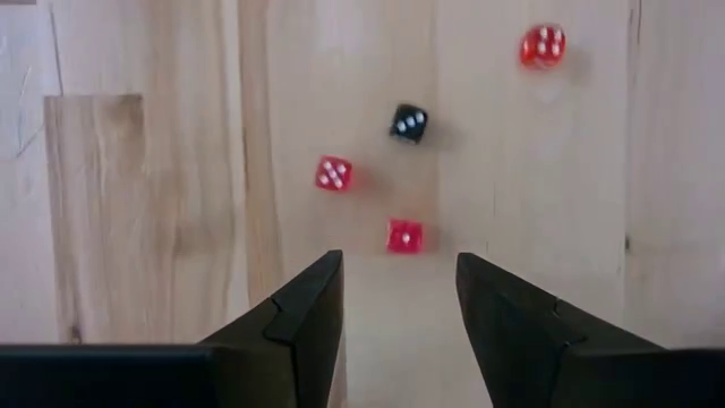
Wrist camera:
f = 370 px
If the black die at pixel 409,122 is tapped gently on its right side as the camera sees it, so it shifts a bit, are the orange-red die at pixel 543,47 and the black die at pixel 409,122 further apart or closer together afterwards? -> further apart
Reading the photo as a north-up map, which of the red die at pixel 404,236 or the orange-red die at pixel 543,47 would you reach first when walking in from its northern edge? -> the orange-red die
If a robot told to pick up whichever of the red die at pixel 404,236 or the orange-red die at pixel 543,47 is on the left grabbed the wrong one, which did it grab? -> the orange-red die
